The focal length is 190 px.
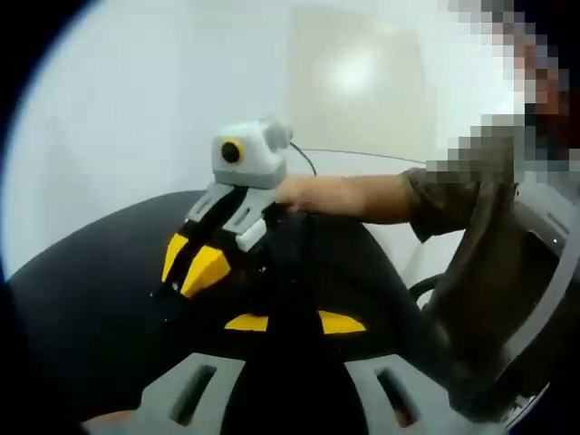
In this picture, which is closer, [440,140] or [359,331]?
[359,331]

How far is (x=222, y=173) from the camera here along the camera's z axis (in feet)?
0.628

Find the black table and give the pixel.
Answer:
(82, 281)

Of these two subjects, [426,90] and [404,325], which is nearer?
[404,325]

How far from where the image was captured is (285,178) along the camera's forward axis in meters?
0.229

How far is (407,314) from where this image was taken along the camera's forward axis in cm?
11.5

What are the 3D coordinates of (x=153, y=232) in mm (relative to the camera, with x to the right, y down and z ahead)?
(-237, 13, 254)

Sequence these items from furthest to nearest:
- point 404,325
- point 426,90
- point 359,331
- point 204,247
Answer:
1. point 426,90
2. point 204,247
3. point 404,325
4. point 359,331

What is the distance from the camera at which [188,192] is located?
65.5cm

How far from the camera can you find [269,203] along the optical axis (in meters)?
0.185

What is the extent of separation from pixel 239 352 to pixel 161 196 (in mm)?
766

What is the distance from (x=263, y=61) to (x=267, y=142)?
2.089ft

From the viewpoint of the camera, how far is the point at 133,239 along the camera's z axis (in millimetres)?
222

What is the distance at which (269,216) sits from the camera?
0.193m

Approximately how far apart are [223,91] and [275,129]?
0.624 meters

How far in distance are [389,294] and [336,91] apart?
671 mm

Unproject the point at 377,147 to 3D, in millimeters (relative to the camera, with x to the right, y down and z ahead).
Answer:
(294, -280, 611)

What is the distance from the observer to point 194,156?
25.86 inches
